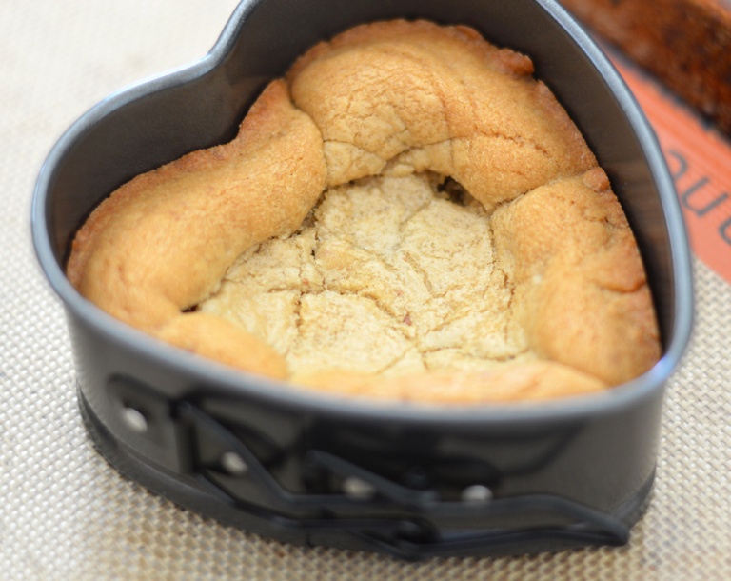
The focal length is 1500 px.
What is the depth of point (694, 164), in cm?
31.8
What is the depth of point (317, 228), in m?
0.271
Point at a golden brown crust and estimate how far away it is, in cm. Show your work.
Position in the image: (391, 134)
Endpoints: (110, 196), (624, 220)
Apparent size = sqrt((624 - 110)**2 + (220 - 196)**2) = 515 px
Actual size ~ 9.0 cm
Distance from the camera = focal length * actual size / apparent size = 1500 * 9.0 / 515 = 26.2 cm
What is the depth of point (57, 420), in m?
0.270
